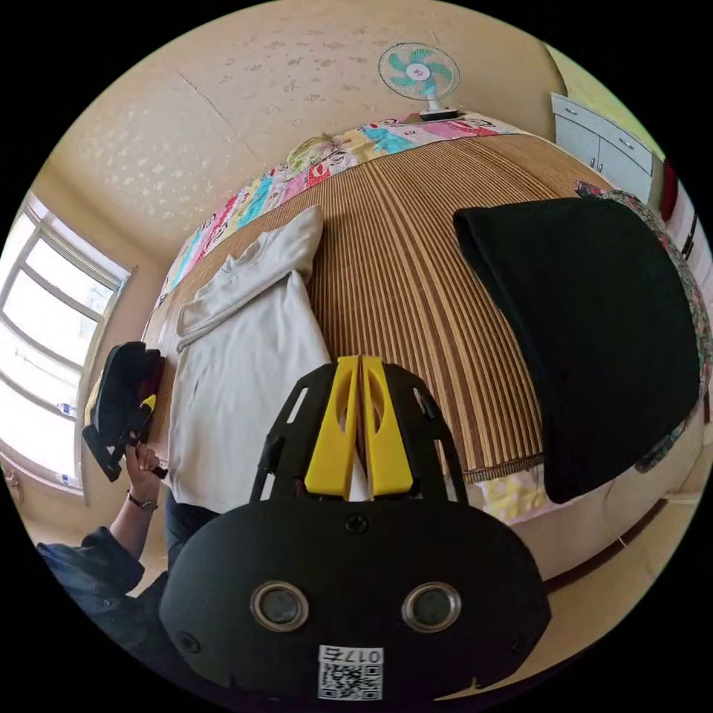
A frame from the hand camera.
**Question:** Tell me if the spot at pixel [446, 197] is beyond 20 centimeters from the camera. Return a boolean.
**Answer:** True

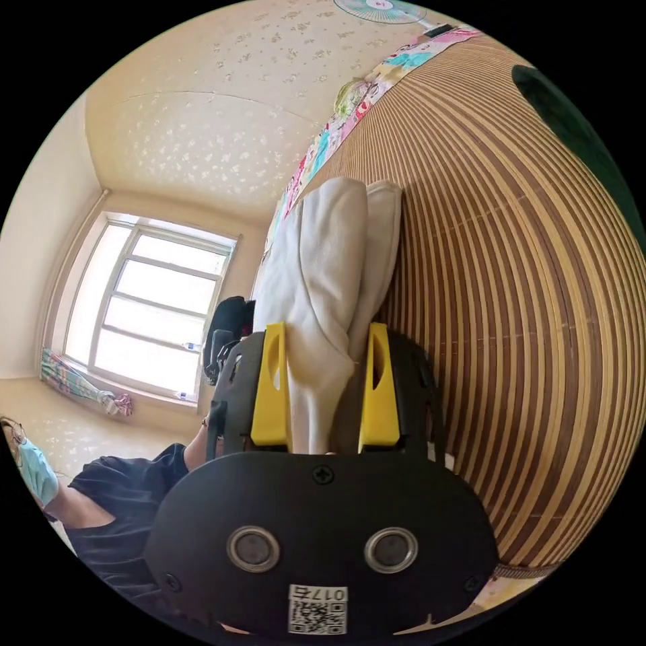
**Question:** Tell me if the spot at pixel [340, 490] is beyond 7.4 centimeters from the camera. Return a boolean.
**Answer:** False

